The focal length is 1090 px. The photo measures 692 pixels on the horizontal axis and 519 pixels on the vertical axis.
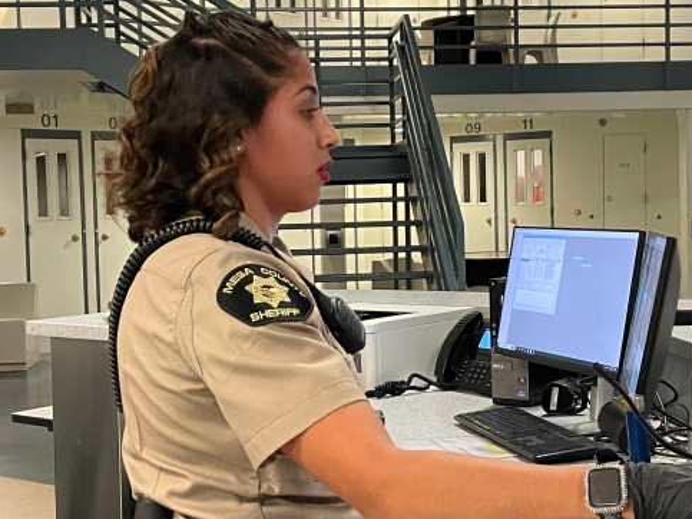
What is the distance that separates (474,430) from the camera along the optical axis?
102 inches

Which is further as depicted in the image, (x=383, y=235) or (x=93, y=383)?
(x=383, y=235)

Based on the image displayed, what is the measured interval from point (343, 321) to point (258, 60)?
0.38 m

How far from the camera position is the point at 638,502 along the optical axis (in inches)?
42.1

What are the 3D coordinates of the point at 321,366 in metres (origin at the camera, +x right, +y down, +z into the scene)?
(-0.03, 0.11, 1.14)

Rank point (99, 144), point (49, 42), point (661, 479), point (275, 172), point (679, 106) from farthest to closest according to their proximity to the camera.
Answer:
1. point (99, 144)
2. point (679, 106)
3. point (49, 42)
4. point (275, 172)
5. point (661, 479)

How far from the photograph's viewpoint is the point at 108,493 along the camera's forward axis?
2.95 meters

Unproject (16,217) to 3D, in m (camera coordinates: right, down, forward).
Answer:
(-3.71, -0.48, 12.39)

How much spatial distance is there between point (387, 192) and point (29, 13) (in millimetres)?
5847

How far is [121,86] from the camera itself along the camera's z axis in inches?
324

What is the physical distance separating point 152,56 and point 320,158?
24 cm

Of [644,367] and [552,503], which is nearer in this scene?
[552,503]

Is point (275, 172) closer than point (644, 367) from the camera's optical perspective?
Yes

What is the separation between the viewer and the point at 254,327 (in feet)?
3.78

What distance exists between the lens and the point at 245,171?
1345 millimetres

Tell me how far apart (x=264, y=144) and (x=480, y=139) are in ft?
46.8

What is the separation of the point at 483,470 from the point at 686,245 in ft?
36.8

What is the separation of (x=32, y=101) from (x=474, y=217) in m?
7.13

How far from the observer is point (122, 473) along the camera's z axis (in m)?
2.89

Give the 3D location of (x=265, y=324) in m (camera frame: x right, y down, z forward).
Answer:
(-0.08, 0.07, 1.15)

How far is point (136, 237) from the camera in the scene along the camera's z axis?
4.62 feet

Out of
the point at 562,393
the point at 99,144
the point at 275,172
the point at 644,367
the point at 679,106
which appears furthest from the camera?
the point at 99,144

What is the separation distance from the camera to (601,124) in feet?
47.5
